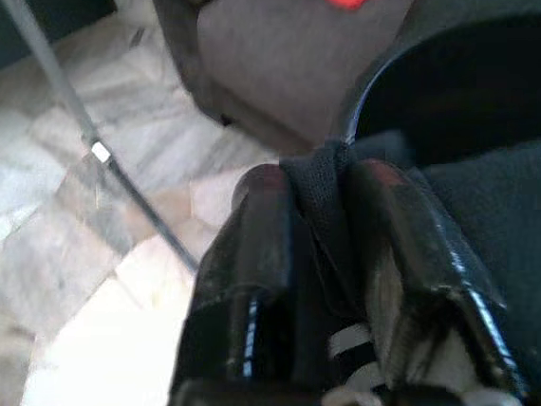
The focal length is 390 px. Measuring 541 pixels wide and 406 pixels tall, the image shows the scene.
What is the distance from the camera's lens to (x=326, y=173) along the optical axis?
9.3 centimetres

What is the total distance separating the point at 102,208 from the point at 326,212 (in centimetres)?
104.4

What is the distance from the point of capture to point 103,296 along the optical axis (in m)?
0.89

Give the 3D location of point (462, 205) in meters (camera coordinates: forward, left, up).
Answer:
(0.092, -0.046, -0.001)

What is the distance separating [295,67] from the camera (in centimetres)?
71.7

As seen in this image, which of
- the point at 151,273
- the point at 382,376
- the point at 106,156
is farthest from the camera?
the point at 151,273

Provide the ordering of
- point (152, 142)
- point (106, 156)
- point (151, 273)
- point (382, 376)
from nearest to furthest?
1. point (382, 376)
2. point (106, 156)
3. point (151, 273)
4. point (152, 142)

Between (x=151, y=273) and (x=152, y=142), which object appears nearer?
(x=151, y=273)

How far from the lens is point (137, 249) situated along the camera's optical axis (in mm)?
948

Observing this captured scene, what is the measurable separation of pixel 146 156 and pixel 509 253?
112.4 cm

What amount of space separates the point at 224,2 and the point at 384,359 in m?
0.87

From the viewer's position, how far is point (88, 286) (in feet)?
2.96

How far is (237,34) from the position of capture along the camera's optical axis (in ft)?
2.57

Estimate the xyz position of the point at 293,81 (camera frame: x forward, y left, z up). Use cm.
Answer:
(72.9, -4.3, 23.3)

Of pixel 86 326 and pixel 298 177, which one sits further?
pixel 86 326

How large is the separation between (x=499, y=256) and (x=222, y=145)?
106.4 centimetres

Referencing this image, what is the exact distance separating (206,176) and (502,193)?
995 mm

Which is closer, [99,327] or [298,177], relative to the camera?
[298,177]

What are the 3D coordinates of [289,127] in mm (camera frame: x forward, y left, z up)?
(837, -41, 165)

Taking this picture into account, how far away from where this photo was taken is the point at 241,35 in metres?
0.78

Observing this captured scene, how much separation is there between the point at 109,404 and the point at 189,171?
1.918ft

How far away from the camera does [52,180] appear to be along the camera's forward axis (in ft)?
3.57

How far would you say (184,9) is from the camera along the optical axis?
0.86 m
